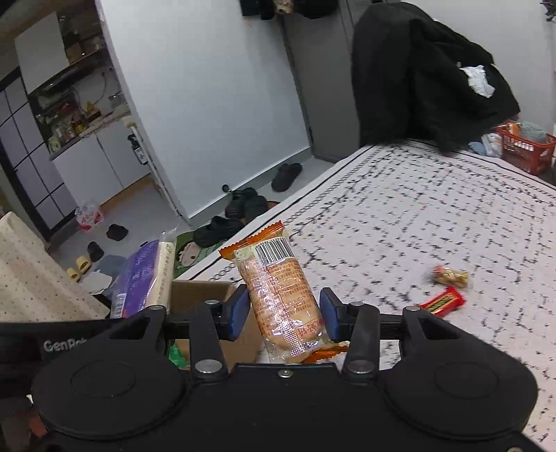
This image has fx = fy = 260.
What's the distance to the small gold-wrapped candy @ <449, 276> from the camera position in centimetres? 26.5 centimeters
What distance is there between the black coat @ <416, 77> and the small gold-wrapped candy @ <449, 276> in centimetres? 41.5 centimeters
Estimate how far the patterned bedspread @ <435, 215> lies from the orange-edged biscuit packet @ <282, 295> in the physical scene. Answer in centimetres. 34.3 centimeters
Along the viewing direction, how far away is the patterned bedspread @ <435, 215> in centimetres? 36.2 centimeters
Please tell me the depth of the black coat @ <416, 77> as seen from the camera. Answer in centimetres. 42.4 centimeters
